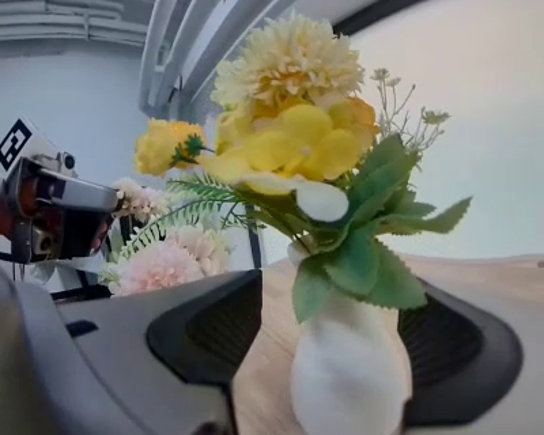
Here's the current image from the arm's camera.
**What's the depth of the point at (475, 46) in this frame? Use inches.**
Around 13.6 inches.

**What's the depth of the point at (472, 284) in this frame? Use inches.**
Around 11.3 inches.

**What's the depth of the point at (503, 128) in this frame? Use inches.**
Around 14.8 inches.

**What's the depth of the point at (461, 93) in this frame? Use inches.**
Around 18.0 inches.

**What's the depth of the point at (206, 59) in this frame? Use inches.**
Around 54.1 inches.

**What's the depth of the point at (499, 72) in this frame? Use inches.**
Around 12.4 inches.

